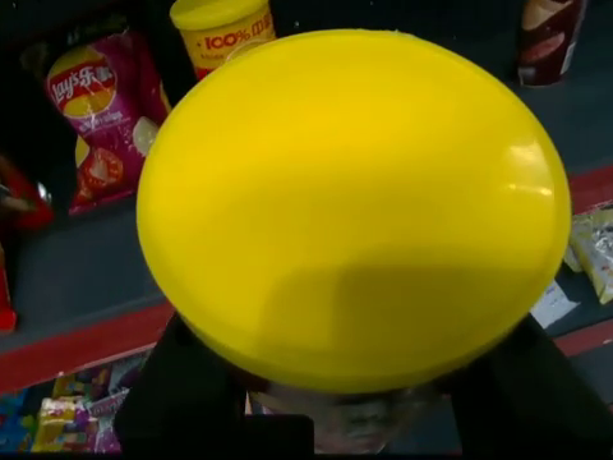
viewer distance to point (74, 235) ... 45.8 cm.
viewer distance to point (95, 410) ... 71.8 cm.
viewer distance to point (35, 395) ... 77.9 cm.
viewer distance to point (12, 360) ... 36.9 cm.
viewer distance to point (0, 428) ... 75.5 cm.
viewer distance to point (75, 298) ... 39.1 cm.
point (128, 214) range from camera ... 46.4 cm.
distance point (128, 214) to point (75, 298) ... 11.2 cm.
